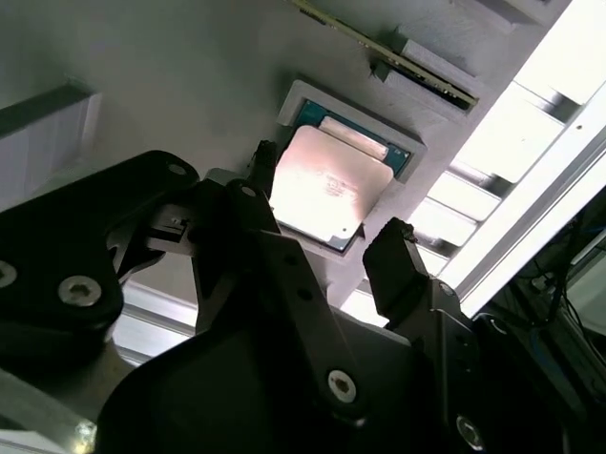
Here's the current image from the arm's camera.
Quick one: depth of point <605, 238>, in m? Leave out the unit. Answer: 1.008
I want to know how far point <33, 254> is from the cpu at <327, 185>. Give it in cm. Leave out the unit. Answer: 10.6
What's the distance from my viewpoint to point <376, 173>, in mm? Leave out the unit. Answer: 149
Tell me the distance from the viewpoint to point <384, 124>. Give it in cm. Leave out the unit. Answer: 14.3
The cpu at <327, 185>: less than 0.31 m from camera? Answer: yep
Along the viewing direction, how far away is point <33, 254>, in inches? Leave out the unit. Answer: 2.6
